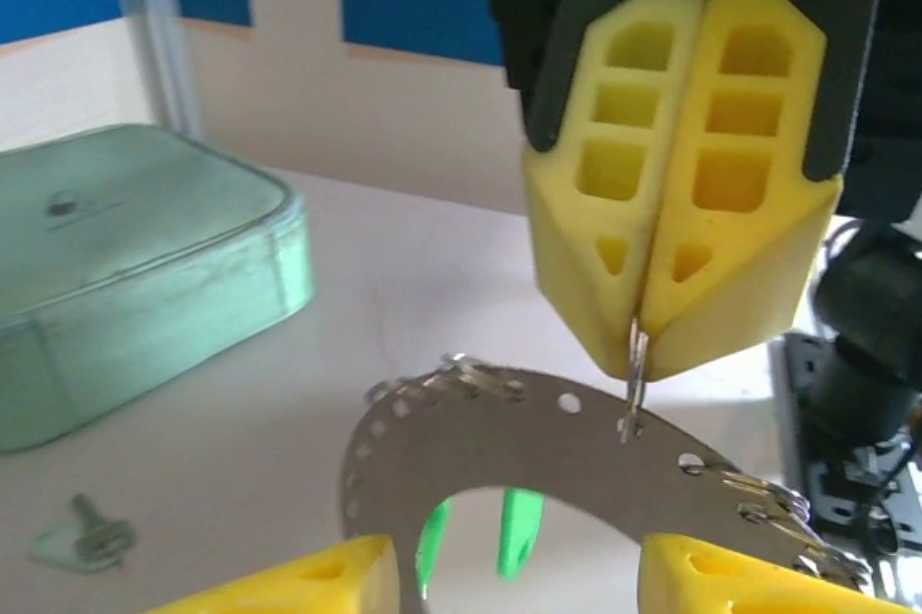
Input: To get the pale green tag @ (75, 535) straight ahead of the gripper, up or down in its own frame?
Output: Move the gripper down.
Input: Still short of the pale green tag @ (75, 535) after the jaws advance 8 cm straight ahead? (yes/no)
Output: yes
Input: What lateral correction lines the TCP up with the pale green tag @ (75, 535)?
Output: Just about 231 mm left.
